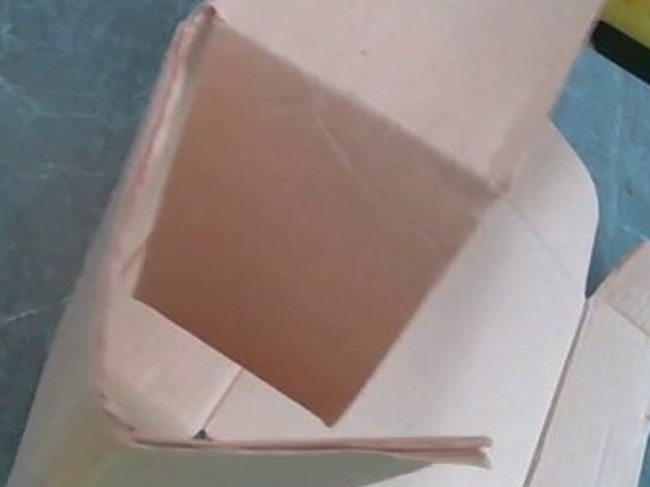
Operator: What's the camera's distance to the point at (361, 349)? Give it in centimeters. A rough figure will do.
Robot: That's 10 centimeters.
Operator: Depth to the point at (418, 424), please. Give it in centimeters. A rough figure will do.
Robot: About 22 centimeters.
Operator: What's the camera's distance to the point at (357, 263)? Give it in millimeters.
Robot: I'd say 91 millimeters.
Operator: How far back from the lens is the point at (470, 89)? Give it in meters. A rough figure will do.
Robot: About 0.09 meters from the camera.
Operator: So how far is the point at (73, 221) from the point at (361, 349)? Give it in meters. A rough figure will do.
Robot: 0.10 meters or so.
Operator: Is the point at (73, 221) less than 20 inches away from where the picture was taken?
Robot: Yes
